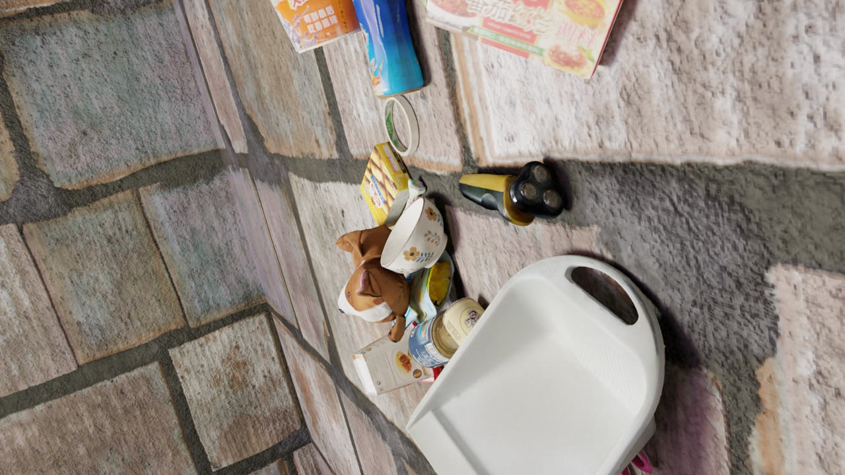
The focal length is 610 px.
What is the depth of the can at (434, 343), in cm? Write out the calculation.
Edge pixels: (424, 321), (440, 366)
Actual span ≈ 7.1 cm
Span in the image = √((440 − 424)² + (366 − 321)²) = 48 px
Distance = focal length × actual span / span in the image = 610 × 7.1 / 48 = 90.2 cm
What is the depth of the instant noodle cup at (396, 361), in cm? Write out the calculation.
Edge pixels: (364, 392), (430, 367)
Actual span ≈ 12.5 cm
Span in the image = √((430 − 364)² + (392 − 367)²) = 71 px
Distance = focal length × actual span / span in the image = 610 × 12.5 / 71 = 107.4 cm
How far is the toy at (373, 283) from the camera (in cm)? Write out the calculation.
Edge pixels: (385, 226), (389, 340)
Actual span ≈ 17.3 cm
Span in the image = √((389 − 385)² + (340 − 226)²) = 114 px
Distance = focal length × actual span / span in the image = 610 × 17.3 / 114 = 92.6 cm
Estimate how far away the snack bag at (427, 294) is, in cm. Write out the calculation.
Edge pixels: (447, 252), (407, 326)
Actual span ≈ 13.1 cm
Span in the image = √((447 − 407)² + (326 − 252)²) = 84 px
Distance = focal length × actual span / span in the image = 610 × 13.1 / 84 = 95.1 cm
